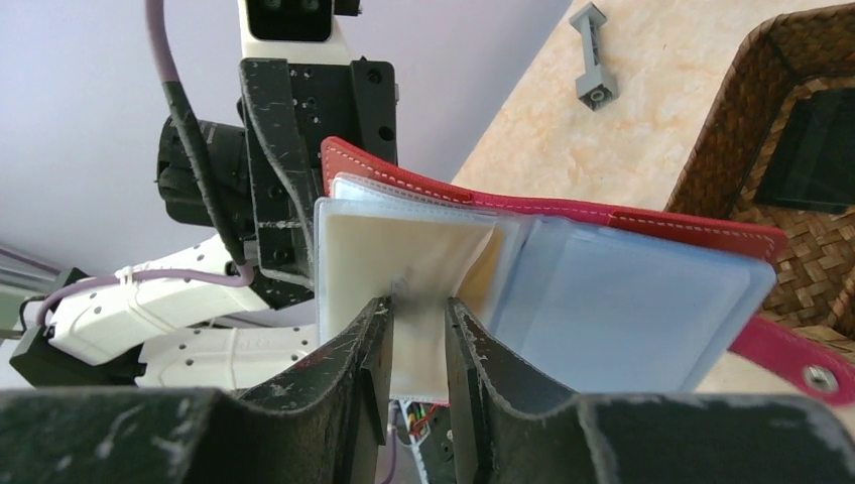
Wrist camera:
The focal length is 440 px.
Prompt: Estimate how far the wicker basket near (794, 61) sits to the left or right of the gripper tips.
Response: My estimate is 269 mm right.

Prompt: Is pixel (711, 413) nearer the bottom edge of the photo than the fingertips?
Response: Yes.

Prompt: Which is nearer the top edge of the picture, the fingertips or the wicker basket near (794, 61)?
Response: The wicker basket near (794, 61) is nearer the top of the picture than the fingertips.

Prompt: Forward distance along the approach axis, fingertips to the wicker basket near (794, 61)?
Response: Roughly 221 mm.

